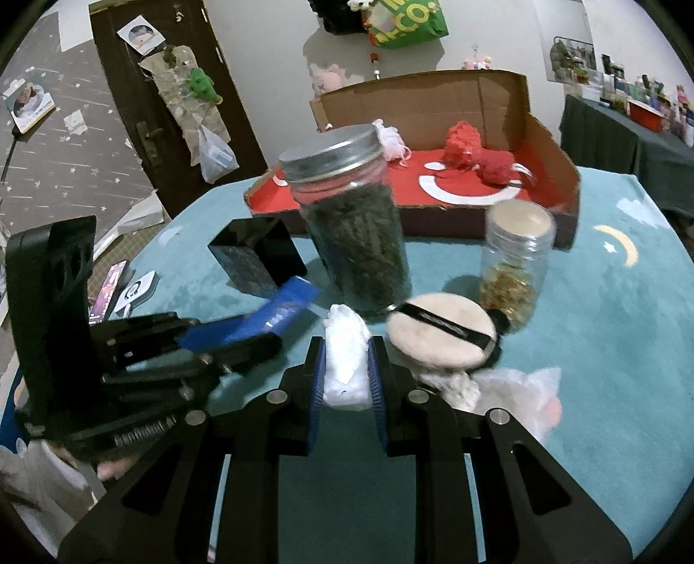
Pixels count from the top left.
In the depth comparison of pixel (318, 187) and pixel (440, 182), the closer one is pixel (318, 187).
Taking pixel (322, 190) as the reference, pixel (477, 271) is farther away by 7.3 centimetres.
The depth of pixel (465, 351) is 10.5 centimetres.
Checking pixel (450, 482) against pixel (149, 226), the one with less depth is pixel (450, 482).
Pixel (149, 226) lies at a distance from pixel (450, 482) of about 134.7 centimetres.
